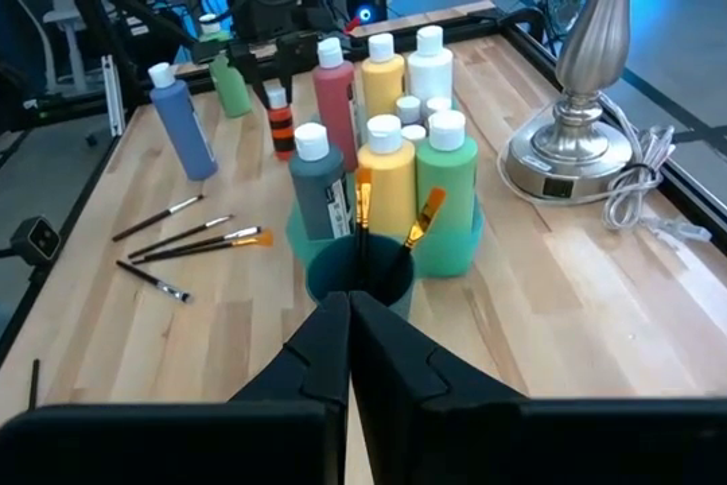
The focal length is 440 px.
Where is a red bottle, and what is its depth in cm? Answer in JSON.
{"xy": [335, 72], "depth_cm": 50.0}
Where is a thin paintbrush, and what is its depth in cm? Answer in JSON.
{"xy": [213, 222], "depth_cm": 56.4}
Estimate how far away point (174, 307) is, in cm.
47.7
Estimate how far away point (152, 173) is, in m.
0.686
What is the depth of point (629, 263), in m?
0.409
